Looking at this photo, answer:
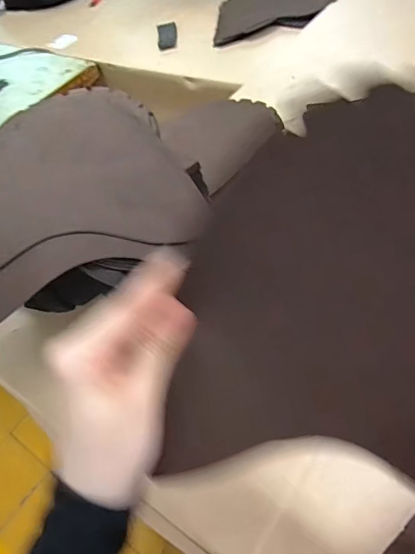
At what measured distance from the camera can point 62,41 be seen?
4.089ft

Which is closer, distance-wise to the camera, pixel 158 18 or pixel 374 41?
pixel 374 41

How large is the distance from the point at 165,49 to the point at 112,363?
3.612 feet

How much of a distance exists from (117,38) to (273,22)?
430 mm

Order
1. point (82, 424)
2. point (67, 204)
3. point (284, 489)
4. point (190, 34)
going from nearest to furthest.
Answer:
point (82, 424) < point (284, 489) < point (67, 204) < point (190, 34)

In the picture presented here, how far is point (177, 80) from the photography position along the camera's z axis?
1.005m

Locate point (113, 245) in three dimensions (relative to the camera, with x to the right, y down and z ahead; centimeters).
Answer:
(-8.6, -2.9, 39.6)

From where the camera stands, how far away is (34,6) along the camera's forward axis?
1501 millimetres

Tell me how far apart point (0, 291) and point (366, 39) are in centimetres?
89.4

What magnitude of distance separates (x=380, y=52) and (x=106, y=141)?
26.93 inches

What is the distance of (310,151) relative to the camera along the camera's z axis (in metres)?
0.284

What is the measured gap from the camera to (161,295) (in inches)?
8.93

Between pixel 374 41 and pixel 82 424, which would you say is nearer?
pixel 82 424

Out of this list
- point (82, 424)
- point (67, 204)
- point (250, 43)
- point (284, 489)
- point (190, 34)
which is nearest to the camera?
point (82, 424)

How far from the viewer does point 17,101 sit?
1.041m

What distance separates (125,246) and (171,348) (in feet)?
0.606

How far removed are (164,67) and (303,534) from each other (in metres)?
1.028

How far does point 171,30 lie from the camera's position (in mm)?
1159

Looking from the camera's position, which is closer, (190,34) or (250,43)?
(250,43)

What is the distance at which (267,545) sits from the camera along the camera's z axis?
36.2 centimetres

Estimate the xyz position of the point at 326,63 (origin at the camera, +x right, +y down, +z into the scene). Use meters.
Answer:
(0.239, -0.428, 0.865)

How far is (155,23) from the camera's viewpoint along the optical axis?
3.920 feet

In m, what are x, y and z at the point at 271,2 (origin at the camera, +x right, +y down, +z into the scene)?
(0.160, -0.690, 1.083)
